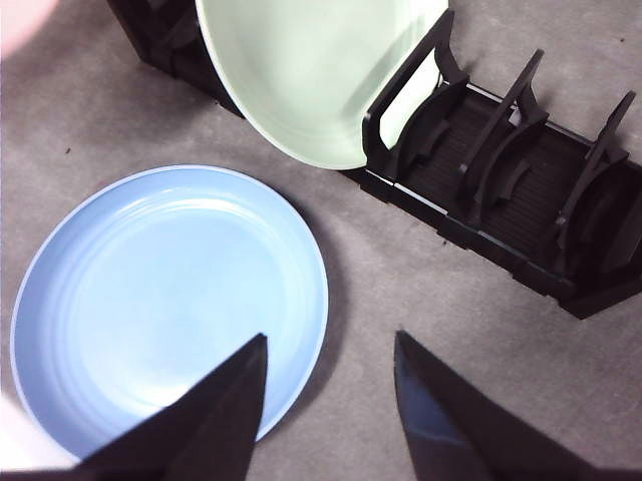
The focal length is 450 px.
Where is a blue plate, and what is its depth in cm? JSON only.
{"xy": [166, 295], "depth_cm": 31.0}
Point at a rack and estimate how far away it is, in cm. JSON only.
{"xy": [502, 170], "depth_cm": 31.8}
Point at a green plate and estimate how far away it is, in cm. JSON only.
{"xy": [312, 70], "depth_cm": 30.3}
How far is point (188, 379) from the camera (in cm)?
28.8
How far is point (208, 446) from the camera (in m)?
0.079
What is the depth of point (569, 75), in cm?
36.7
